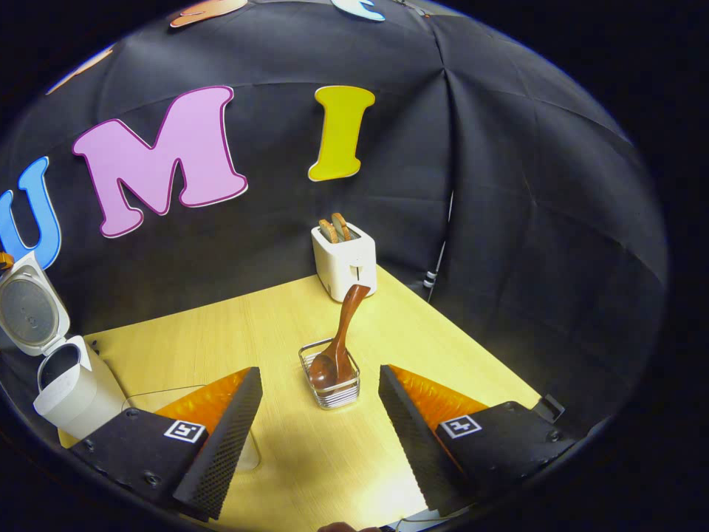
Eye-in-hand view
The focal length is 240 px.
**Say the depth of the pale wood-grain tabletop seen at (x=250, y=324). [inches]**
Its depth is about 20.7 in.

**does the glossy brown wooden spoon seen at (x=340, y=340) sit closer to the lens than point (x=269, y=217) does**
yes

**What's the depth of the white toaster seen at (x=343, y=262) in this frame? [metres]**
Its depth is about 0.543 m.

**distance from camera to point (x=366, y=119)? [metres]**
Looks like 0.517 m.

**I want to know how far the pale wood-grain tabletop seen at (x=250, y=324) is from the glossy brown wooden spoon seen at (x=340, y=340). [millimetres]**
Around 305 mm.

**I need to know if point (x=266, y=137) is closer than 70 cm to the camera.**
yes

